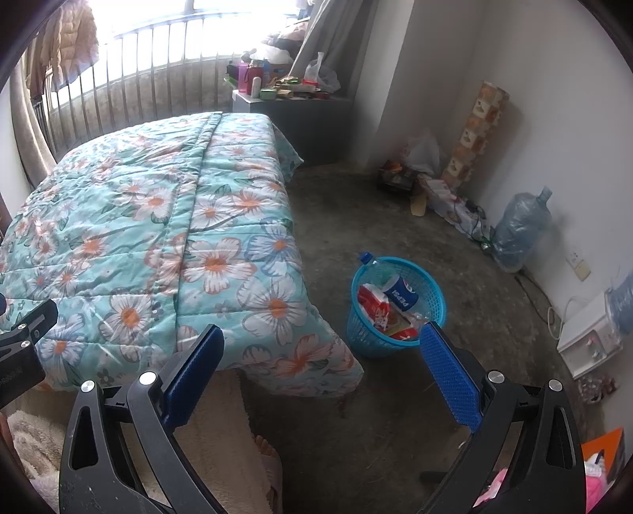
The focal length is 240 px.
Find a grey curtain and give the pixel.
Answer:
(332, 44)

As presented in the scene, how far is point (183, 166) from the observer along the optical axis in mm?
303

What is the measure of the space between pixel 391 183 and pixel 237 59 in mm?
1517

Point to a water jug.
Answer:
(520, 229)

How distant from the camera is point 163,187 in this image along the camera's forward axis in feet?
0.87

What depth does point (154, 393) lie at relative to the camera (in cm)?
5.6

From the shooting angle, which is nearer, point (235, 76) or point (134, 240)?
point (134, 240)

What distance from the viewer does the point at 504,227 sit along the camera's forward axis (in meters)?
1.01

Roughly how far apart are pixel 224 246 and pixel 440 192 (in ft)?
4.10

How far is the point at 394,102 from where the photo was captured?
1.04m

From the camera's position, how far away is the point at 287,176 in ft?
2.25

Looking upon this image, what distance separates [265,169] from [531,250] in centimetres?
132.6

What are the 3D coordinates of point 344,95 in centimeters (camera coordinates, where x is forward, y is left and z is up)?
(120.1, -12.6, 97.3)

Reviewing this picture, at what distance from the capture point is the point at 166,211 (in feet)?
0.78

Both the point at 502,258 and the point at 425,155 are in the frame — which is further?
the point at 425,155

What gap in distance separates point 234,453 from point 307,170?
128.8 cm

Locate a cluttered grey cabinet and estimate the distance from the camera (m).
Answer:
(301, 115), 1.003 m

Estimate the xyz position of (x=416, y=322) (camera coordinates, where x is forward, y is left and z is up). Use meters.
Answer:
(0.614, -0.254, -0.169)

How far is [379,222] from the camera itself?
3.535 feet

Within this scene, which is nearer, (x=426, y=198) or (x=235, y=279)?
(x=235, y=279)

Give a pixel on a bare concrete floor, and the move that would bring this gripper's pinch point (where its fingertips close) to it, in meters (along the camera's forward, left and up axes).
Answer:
(376,222), offset (0.945, -0.238, 0.208)
